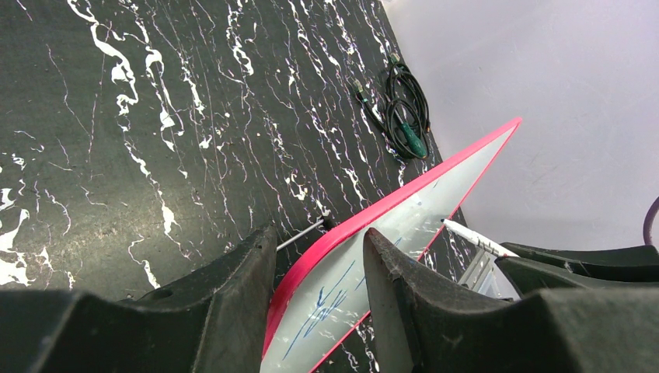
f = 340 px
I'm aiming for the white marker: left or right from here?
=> right
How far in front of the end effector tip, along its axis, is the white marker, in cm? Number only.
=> 7.2
